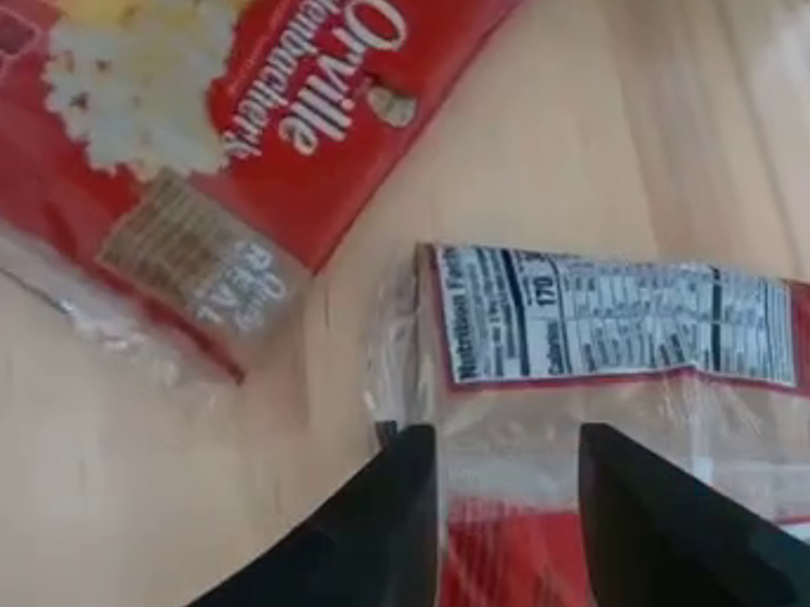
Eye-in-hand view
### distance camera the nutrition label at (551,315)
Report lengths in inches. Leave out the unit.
7.7

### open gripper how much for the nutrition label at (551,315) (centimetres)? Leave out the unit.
3.0

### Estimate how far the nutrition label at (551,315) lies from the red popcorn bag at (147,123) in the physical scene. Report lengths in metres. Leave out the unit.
0.107

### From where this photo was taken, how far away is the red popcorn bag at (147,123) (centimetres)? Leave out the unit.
17.6

